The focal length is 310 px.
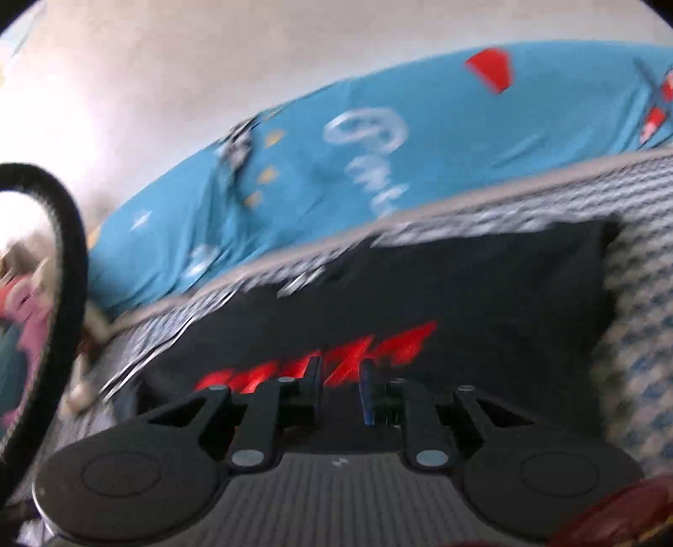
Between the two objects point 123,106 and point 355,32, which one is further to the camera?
point 123,106

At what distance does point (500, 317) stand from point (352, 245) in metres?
0.18

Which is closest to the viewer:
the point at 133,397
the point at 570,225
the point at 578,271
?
the point at 578,271

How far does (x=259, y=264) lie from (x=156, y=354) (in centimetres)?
18.6

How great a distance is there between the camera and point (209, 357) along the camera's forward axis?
0.30m

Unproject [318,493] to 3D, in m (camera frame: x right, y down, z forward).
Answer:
(-0.004, 0.035, 0.047)

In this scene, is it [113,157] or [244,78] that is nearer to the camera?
[244,78]

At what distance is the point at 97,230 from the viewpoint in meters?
0.45

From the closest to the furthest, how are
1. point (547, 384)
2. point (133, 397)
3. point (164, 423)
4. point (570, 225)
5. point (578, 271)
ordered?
point (164, 423) < point (547, 384) < point (578, 271) < point (570, 225) < point (133, 397)

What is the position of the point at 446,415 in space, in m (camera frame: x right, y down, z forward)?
(0.030, 0.034, 0.079)

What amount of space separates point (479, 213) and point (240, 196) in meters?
0.28

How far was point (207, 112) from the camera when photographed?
380mm

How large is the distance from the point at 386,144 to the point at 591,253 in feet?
0.79

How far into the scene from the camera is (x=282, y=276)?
0.35 metres

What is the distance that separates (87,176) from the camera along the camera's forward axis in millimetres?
436

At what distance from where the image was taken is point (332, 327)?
0.27 metres

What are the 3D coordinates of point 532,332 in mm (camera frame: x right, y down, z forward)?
(136, 28, 188)

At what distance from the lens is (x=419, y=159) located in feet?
1.06

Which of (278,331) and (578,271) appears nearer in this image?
(578,271)

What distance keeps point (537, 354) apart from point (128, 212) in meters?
0.56

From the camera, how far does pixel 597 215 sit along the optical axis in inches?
8.90

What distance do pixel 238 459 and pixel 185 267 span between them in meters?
0.43

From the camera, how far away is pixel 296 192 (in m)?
0.36
